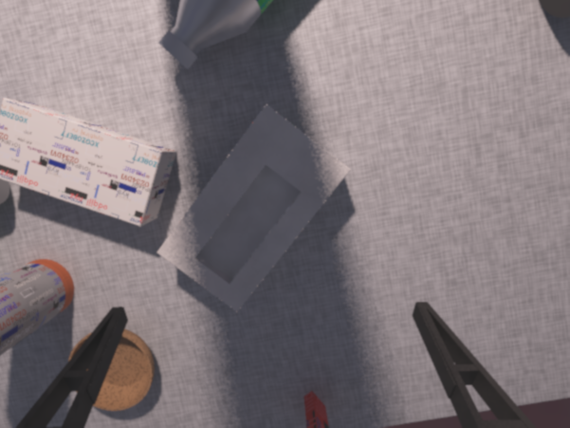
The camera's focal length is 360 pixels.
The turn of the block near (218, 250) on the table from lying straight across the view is 52°.
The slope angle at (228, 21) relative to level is 58°.
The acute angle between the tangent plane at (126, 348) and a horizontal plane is 0°.
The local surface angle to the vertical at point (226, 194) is 90°.
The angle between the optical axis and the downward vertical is 10°.
